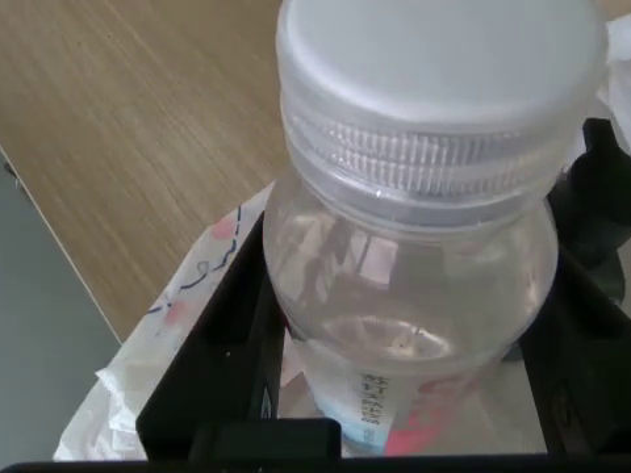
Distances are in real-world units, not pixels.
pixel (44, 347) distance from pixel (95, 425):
831 mm
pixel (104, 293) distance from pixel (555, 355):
228 mm
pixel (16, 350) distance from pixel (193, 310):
917 mm
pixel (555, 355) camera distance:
83 mm
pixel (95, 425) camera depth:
200 mm
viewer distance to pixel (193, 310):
182 mm
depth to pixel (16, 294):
955 mm
